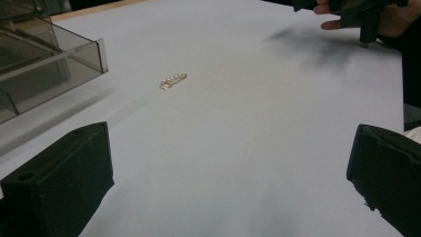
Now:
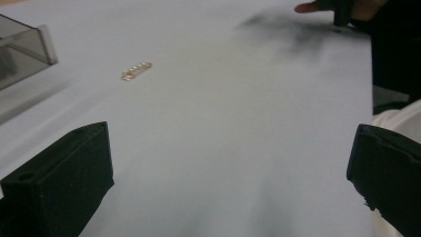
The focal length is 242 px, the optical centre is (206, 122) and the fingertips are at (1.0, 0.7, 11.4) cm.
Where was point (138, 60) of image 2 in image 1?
[175, 70]
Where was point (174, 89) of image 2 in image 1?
[208, 98]
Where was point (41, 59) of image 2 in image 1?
[96, 68]
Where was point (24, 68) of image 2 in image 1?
[78, 76]
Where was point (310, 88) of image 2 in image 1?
[336, 99]
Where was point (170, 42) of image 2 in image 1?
[203, 55]
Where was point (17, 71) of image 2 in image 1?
[69, 79]
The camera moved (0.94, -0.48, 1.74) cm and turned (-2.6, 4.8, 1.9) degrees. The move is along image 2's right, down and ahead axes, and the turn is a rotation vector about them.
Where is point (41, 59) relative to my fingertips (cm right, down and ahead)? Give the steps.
In image 1: (96, 68)
Lens distortion: small
With the camera's turn undone = (96, 68) rotated by (2.6, -4.8, -1.9) degrees = (67, 58)
Disparity in x = 67 - 41 = 26 px
Pixels from centre = 67 - 206 = -139 px
Depth = (focal length × move right - pixels from centre × move ahead) / disparity = (242 × 0.94 - (-139) × 1.74) / 26 = (227.48 - (-241.86)) / 26 = 469.34 / 26 = 18.1 cm
Right of the camera = (x - centre x) × depth / focal length = (41 - 206) × 18.1 / 242 = -12.3 cm
Down from the camera = (y - centre y) × depth / focal length = (59 - 122) × 18.1 / 242 = -4.7 cm
Offset = (right, down, depth) - fingertips = (-12.3, -4.7, 18.1) - (1.0, 0.7, 11.4) = (-13.3, -5.4, 6.7) cm
Is that point where the fingertips would close? no
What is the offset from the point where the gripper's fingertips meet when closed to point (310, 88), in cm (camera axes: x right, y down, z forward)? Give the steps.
In image 1: (336, 99)
Lens distortion: small
With the camera's turn undone = (336, 99) rotated by (2.6, -4.8, -1.9) degrees = (311, 85)
Disparity in y = 85 - 88 = -3 px, too small to triangulate
Depth by eye ≈ 25.8 cm
Right of the camera = (x - centre x) × depth / focal length = (310 - 206) × 25.8 / 242 = 11.1 cm
Down from the camera = (y - centre y) × depth / focal length = (88 - 122) × 25.8 / 242 = -3.6 cm
Offset = (right, down, depth) - fingertips = (11.1, -3.6, 25.8) - (1.0, 0.7, 11.4) = (10.1, -4.3, 14.4) cm
Is that point where the fingertips would close? no
